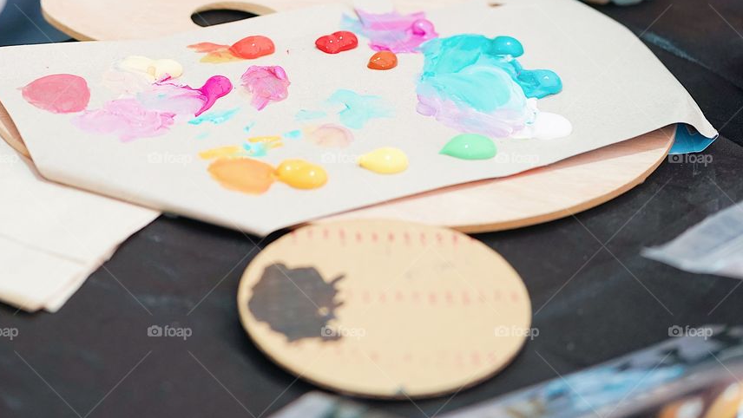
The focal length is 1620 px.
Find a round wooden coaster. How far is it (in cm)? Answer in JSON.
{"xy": [385, 309], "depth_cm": 52.2}
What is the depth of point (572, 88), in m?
0.629
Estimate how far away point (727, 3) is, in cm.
72.4
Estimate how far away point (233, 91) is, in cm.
61.8
